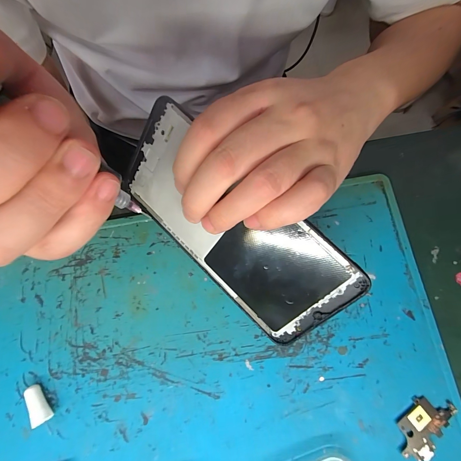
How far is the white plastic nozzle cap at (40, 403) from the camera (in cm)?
15.8
